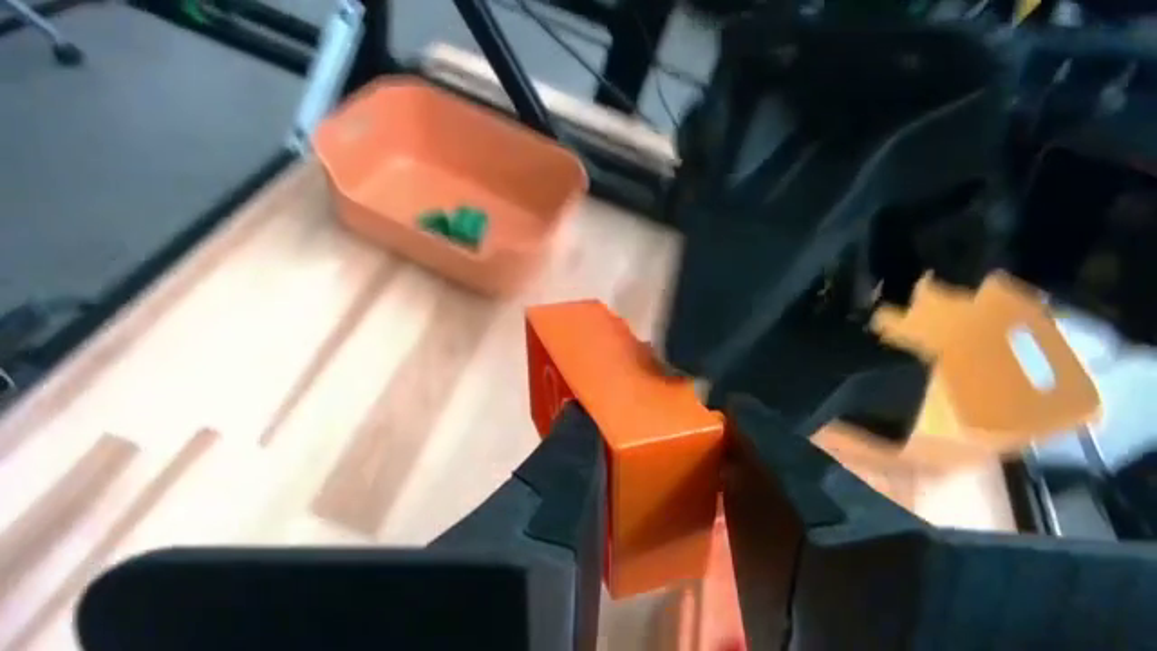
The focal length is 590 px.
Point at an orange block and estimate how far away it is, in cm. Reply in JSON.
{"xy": [597, 369], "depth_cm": 11.3}
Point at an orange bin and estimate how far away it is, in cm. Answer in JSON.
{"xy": [420, 152], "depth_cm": 57.4}
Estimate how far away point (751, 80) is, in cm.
13.0
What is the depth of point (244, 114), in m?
1.789
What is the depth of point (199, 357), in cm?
40.2
